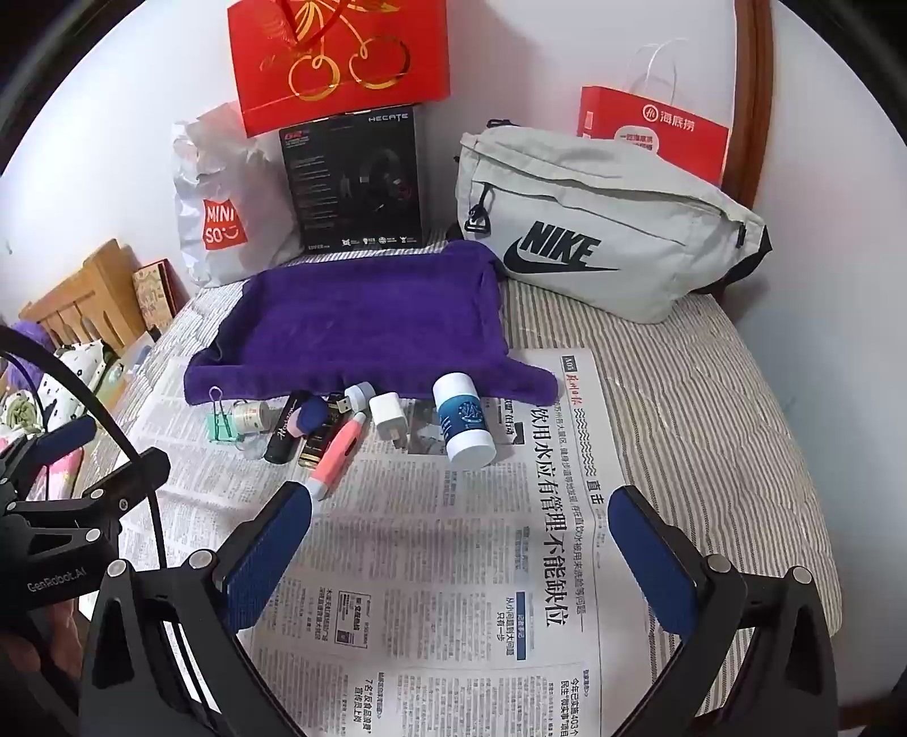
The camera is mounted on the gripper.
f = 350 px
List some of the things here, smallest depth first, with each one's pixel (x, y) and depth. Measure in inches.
newspaper: [422, 596], 7.9 in
white bottle with blue label: [470, 445], 9.7 in
pink utility knife: [320, 481], 9.8 in
white power adapter: [390, 419], 10.7 in
black tube: [282, 445], 10.8 in
white Nike bag: [615, 227], 13.1 in
red gift bag: [697, 145], 13.3 in
purple towel: [399, 325], 15.1 in
white plastic bag: [235, 217], 15.3 in
black headphone box: [355, 180], 17.1 in

